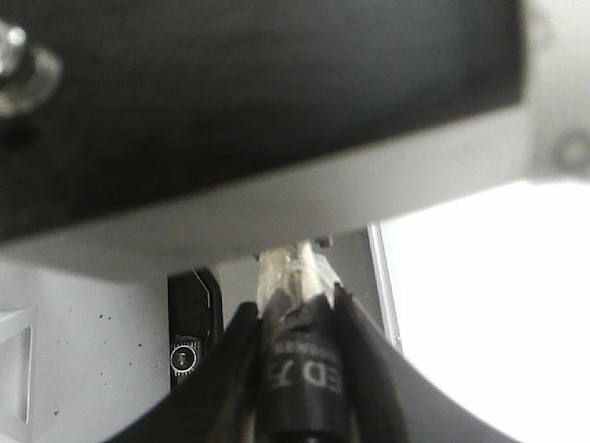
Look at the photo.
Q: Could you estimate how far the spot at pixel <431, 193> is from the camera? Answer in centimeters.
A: 11.0 centimeters
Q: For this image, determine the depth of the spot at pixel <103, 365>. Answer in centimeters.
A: 67.2 centimeters
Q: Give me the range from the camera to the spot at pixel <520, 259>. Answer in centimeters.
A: 34.8 centimeters
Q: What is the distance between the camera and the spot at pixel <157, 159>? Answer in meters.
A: 0.085 meters
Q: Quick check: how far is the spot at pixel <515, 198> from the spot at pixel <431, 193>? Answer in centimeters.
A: 28.3 centimeters
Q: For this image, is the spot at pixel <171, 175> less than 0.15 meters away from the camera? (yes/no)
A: yes
